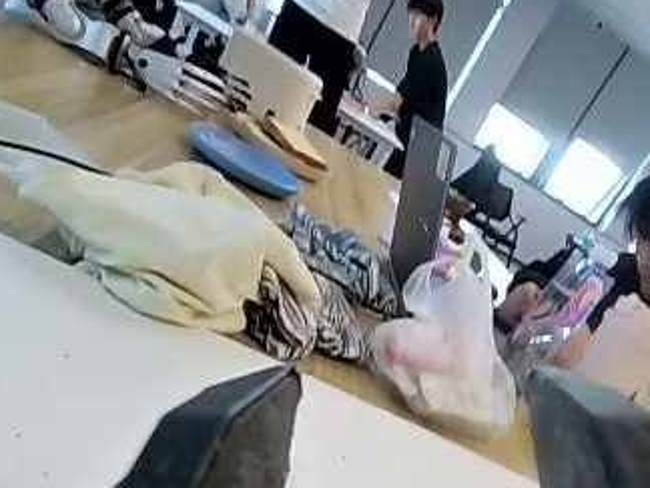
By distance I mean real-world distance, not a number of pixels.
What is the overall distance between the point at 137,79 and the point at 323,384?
678mm

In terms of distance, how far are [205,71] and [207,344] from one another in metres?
0.70

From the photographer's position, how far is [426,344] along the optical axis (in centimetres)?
53.7

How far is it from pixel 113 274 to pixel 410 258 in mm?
408

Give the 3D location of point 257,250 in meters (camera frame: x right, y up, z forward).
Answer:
(-0.048, -0.006, 0.456)

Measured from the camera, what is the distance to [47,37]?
0.96 metres

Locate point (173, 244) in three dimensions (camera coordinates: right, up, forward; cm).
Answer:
(-10.3, -0.2, 43.5)

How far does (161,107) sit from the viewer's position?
3.017 feet

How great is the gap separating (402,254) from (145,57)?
49.5 cm

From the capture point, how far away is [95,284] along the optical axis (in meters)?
0.40

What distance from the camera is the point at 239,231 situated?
454 mm

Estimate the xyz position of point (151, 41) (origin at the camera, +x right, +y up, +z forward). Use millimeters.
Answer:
(-255, 297, 997)

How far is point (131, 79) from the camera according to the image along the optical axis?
3.134ft

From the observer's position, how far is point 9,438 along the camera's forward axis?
264mm

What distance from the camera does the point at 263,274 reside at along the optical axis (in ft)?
1.54

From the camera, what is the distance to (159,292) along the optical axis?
1.368 feet

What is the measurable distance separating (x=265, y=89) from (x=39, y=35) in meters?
0.32
